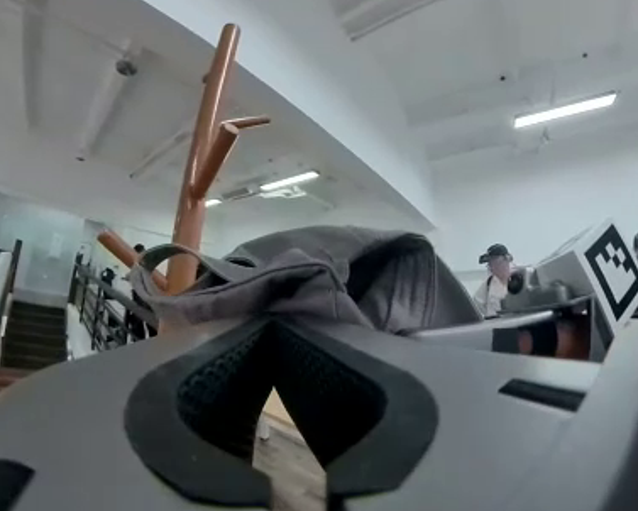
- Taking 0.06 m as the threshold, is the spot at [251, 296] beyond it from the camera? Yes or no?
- yes
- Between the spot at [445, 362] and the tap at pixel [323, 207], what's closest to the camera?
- tap not found
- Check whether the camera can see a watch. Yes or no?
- no
